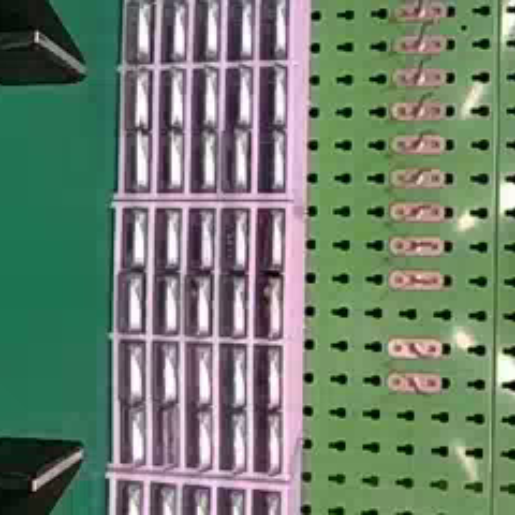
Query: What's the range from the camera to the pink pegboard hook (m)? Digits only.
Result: 0.677
